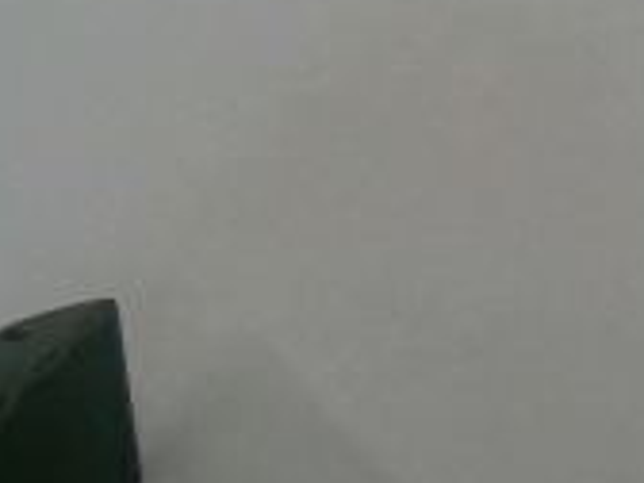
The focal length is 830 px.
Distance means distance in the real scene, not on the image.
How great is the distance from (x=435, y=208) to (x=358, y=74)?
26mm

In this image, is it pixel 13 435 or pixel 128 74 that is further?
pixel 128 74

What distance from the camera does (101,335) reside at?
0.084 meters

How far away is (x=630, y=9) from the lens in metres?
0.124

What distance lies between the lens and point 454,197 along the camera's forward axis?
0.112 meters

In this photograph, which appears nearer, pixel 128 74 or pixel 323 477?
pixel 323 477

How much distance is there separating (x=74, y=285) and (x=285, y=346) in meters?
0.029

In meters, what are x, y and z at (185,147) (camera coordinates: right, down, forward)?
(-0.018, -0.013, 0.123)

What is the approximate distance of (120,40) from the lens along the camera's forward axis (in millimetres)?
135

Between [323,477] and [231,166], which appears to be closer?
[323,477]

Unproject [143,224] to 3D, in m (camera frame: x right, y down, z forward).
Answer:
(-0.023, -0.002, 0.117)

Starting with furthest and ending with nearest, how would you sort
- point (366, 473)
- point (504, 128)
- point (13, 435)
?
1. point (504, 128)
2. point (366, 473)
3. point (13, 435)

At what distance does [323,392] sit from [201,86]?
52 millimetres

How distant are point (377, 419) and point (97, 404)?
3.3cm

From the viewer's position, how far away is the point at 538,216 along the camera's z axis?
4.29 inches

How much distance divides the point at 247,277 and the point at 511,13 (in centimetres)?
5.8

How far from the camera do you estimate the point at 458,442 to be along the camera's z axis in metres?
0.096

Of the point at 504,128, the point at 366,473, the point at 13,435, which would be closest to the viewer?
the point at 13,435

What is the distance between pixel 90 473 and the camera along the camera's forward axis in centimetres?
8.1

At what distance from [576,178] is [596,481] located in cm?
4.2

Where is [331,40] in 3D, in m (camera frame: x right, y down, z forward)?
(0.002, -0.030, 0.129)

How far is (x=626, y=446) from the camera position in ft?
0.303

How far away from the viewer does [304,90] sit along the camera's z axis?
0.125m
